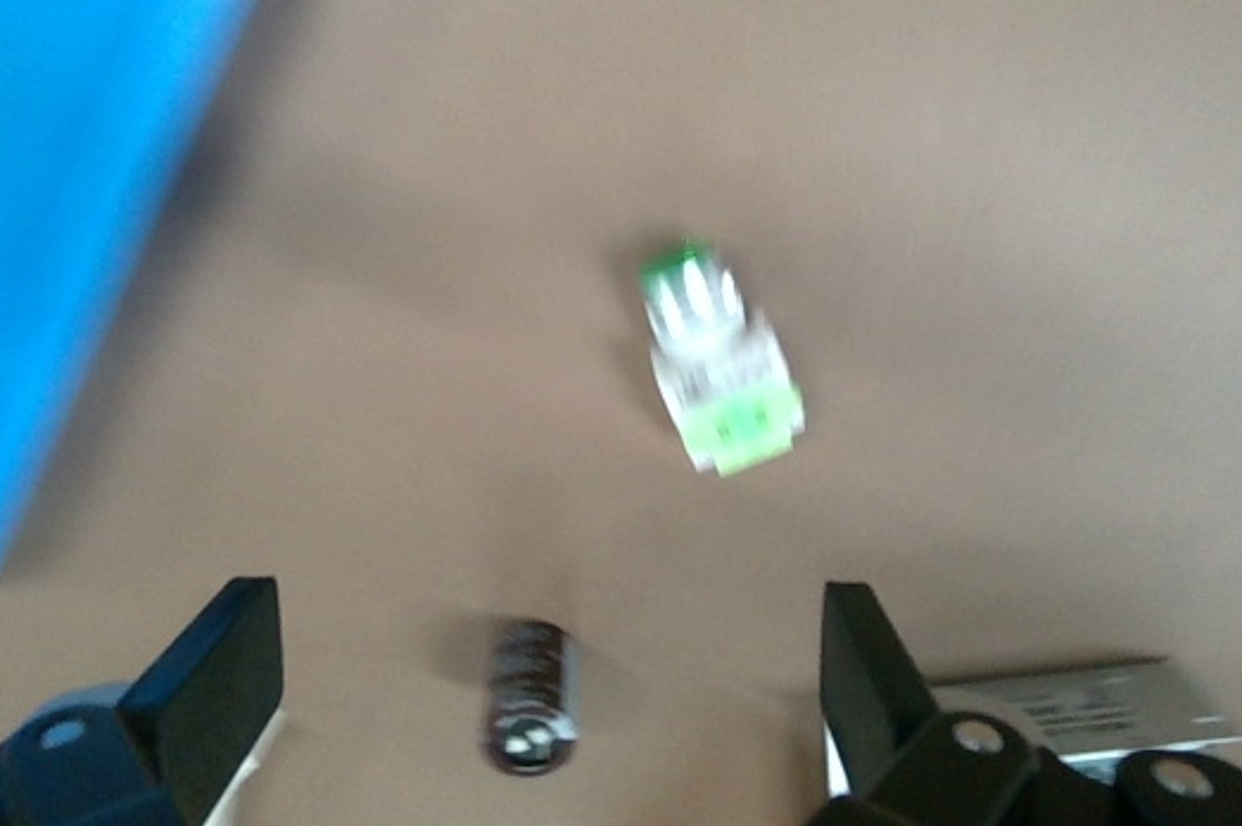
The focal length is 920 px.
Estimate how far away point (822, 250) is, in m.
0.285
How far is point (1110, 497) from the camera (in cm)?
30.8
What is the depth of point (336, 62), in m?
0.268
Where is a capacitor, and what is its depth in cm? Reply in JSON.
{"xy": [530, 696], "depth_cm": 28.2}
